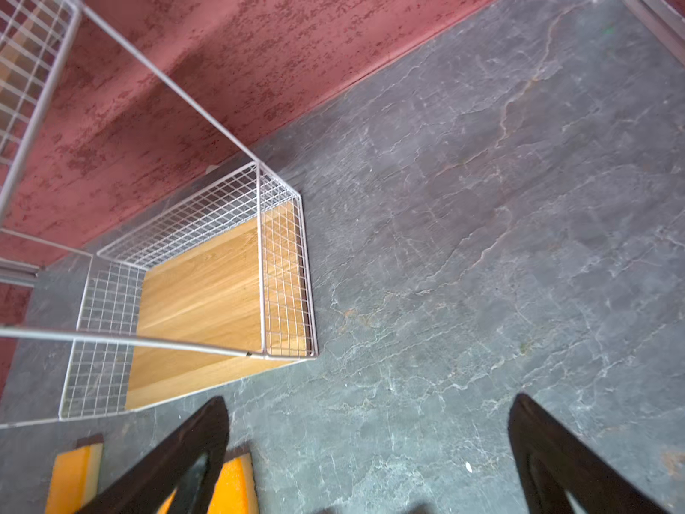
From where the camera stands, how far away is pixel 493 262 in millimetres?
256

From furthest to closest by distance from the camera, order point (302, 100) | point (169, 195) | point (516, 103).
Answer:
1. point (169, 195)
2. point (302, 100)
3. point (516, 103)

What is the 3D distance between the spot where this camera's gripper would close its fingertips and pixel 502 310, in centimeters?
19.9

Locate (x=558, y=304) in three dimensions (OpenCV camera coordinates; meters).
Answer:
(0.177, 0.036, 0.224)

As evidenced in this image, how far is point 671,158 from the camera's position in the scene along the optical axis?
0.698 ft

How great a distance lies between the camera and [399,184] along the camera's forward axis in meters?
0.327

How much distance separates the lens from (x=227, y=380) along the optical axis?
350 millimetres

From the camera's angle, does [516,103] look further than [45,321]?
No

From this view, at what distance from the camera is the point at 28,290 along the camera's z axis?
735mm

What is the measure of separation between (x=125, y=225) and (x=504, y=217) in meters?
0.667

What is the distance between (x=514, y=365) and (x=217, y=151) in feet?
1.719

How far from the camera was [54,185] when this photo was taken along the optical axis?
0.534 metres

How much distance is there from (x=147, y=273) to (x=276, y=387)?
300mm

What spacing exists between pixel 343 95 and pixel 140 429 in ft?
1.673

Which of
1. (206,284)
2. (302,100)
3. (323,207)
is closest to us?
(323,207)

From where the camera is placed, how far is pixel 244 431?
332mm

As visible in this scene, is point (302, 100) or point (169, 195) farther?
point (169, 195)

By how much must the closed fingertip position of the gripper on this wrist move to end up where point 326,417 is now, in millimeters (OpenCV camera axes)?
(-20, 100, 196)

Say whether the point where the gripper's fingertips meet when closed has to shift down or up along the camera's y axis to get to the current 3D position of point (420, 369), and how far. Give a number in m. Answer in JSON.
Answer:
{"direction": "down", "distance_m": 0.047}

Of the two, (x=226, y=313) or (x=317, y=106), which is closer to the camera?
(x=226, y=313)

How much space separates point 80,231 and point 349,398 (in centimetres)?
69.4

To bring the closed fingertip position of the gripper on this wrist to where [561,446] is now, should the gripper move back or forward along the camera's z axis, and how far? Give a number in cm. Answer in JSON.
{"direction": "back", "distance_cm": 2.8}

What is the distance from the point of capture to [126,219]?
60.7 cm

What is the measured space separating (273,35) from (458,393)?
43.1cm

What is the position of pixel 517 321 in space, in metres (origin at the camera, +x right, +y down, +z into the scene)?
(0.149, 0.051, 0.234)

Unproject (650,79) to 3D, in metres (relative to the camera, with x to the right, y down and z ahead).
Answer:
(0.277, -0.150, 0.235)

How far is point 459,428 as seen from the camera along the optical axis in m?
0.234
